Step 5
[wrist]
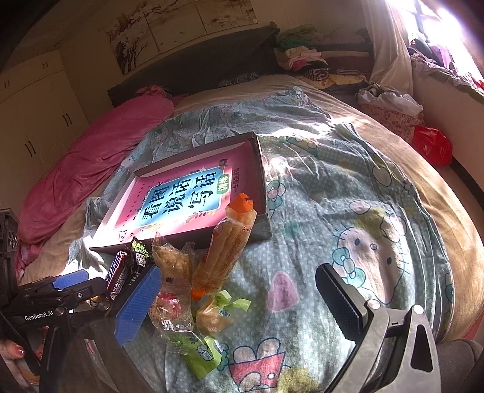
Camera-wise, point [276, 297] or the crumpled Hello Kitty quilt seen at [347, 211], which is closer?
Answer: Point [276, 297], I think.
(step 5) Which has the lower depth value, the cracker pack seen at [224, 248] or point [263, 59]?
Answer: That would be the cracker pack seen at [224, 248].
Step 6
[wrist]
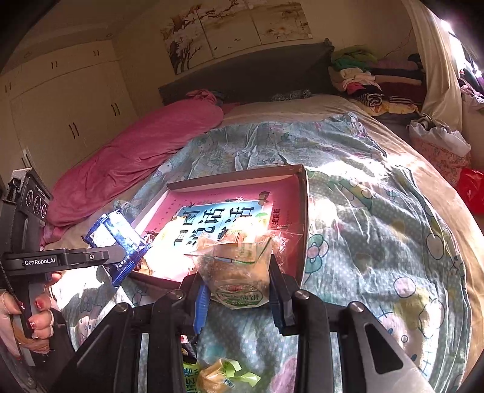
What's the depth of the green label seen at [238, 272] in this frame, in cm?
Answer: The green label seen at [238, 272] sits about 8.7 cm away.
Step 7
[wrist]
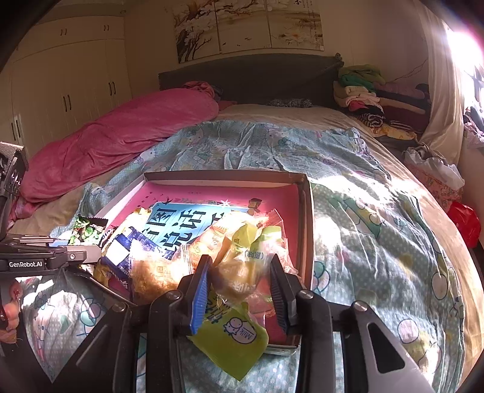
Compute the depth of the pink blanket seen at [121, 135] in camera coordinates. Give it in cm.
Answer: Its depth is about 55.6 cm.
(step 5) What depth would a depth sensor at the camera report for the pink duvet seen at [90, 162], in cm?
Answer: That's 54.7 cm.
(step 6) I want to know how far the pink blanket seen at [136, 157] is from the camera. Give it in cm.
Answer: Somewhere near 65.1 cm.
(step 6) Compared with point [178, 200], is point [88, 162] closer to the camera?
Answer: no
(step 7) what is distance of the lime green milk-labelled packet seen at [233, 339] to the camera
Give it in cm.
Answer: 8.9 cm from the camera.
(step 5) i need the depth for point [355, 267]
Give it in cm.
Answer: Its depth is about 15.4 cm.
